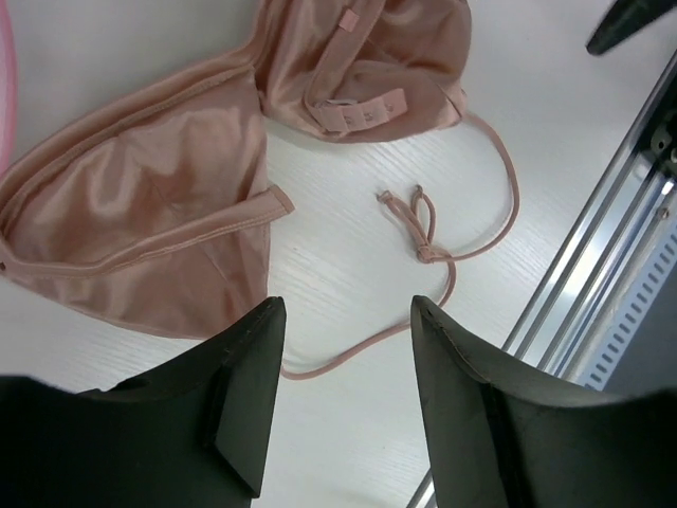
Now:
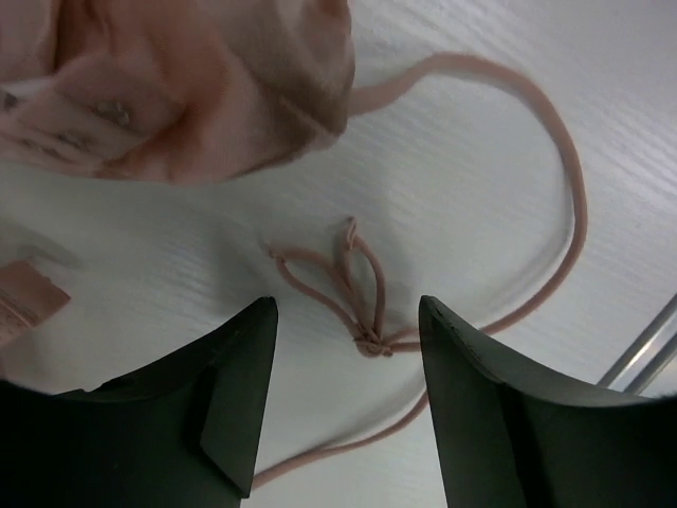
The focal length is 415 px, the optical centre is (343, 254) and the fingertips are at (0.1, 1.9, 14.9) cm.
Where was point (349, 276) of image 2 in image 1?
[418, 214]
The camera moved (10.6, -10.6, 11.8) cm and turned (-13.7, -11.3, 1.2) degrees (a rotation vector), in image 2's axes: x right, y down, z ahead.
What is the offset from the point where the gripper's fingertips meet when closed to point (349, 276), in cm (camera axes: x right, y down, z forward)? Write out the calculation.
In image 1: (418, 214)
Lens distortion: small
With the camera's turn undone = (418, 214) rotated by (13.7, 11.3, -1.2) degrees = (512, 101)
Disparity in y = 101 − 276 = -175 px
Pixels from centre = 101 − 254 = -153 px
Depth = (focal length × move down − pixels from centre × move ahead) ÷ disparity = (415 × (-10.6) − (-153) × 11.8) ÷ (-175) = (-4399 − (-1805.4)) ÷ (-175) = -2593.6 ÷ (-175) = 14.8 cm
Right of the camera = (x − centre x) × depth ÷ focal length = (349 − 343) × 14.8 ÷ 415 = 0.2 cm
Down from the camera = (y − centre y) × depth ÷ focal length = (276 − 254) × 14.8 ÷ 415 = 0.8 cm
From the fingertips = (right, down, depth) − fingertips = (0.2, 0.8, 14.8) − (0.1, 1.9, 14.9) = (0.1, -1.1, -0.1) cm
Would the fingertips close on that exact spot? maybe
